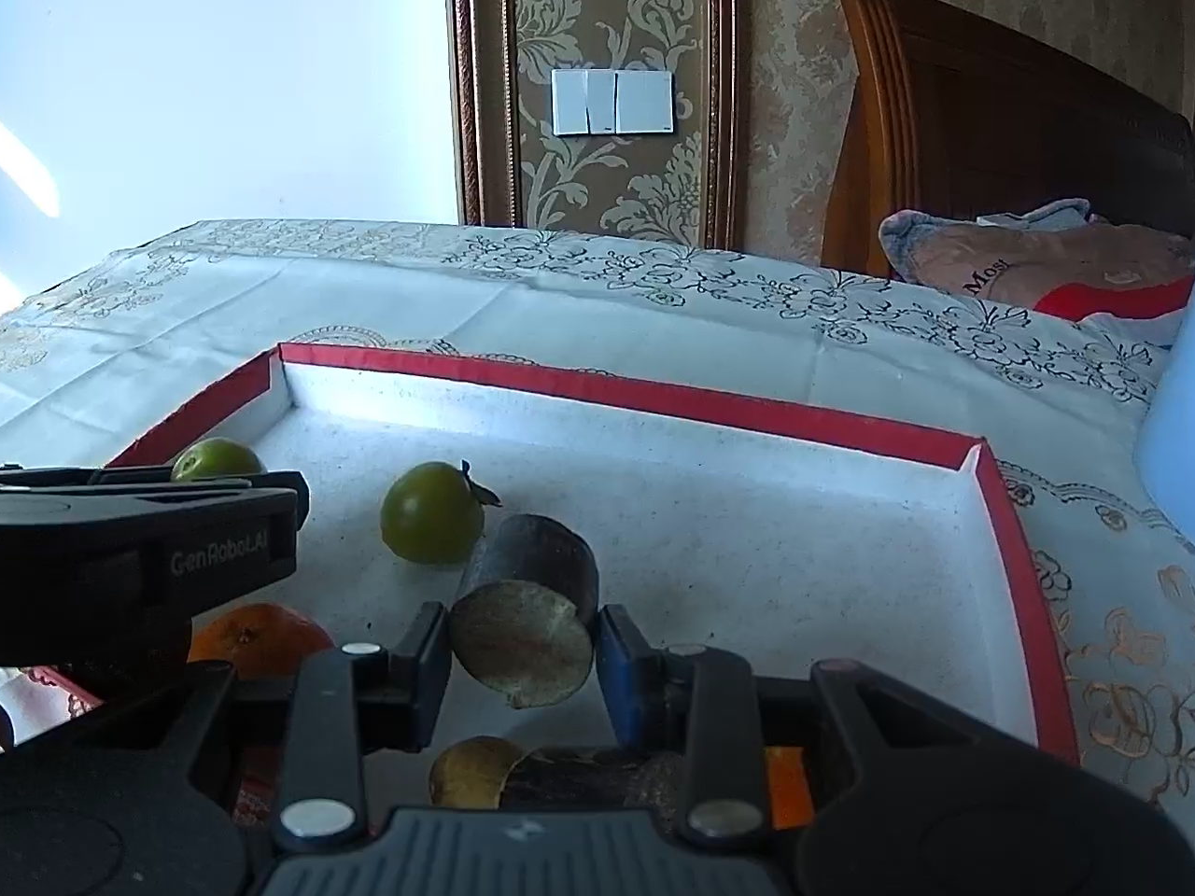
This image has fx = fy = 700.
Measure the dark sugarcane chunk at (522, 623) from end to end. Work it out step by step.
Physical size: about 4.1 cm
Opposite edges: (516, 706), (531, 515)
Size in the image = sqrt((531 - 516)^2 + (706 - 515)^2) = 192 px
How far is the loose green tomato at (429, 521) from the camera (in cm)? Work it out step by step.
Physical size: about 3.9 cm
Opposite edges: (407, 561), (463, 461)
Size in the image = sqrt((463 - 407)^2 + (561 - 461)^2) = 115 px
Distance = focal length * physical size / size in the image = 700 * 3.9 / 115 = 23.7 cm
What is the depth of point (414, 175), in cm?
85.1
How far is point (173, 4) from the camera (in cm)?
67.4
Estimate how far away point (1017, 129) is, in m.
1.006
